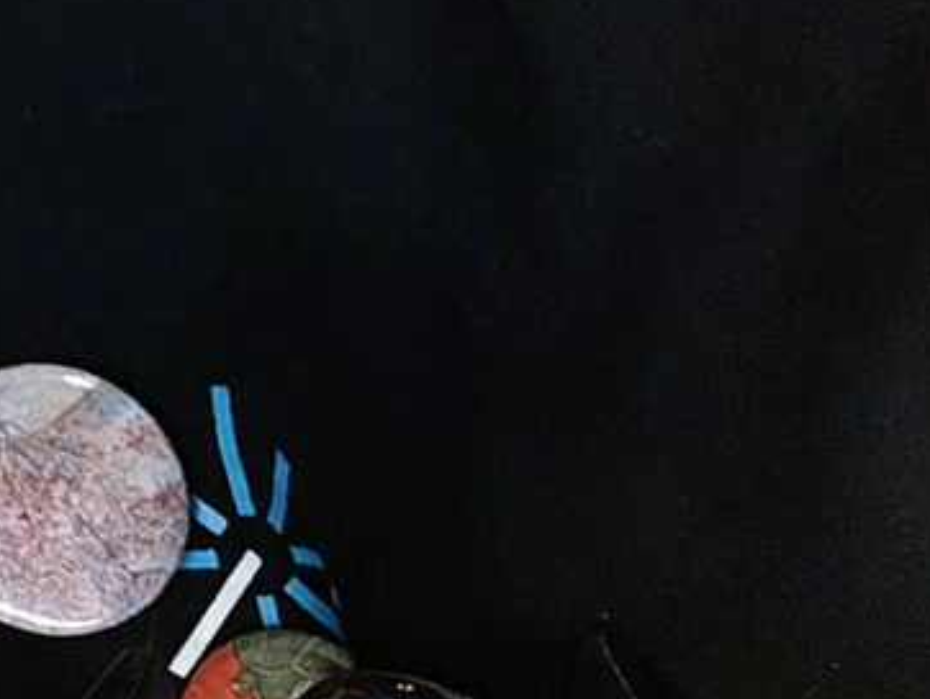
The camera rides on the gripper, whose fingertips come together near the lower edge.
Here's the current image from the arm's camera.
<question>Is the separation between the black garment at (581, 55) and the tool tip below 20 centimeters? Write 1 for yes and 0 for no.</question>
<answer>1</answer>
